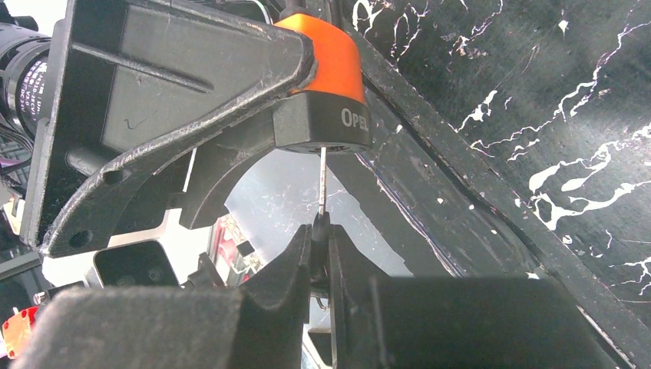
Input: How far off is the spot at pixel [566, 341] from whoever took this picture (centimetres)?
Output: 3.0
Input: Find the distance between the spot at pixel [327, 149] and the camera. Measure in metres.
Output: 0.120
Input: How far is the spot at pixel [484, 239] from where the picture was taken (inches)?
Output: 11.4
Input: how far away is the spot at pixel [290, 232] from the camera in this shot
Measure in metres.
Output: 0.563
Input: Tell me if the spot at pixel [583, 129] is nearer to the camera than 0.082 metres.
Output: Nope
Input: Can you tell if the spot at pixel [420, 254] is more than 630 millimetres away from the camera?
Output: Nope
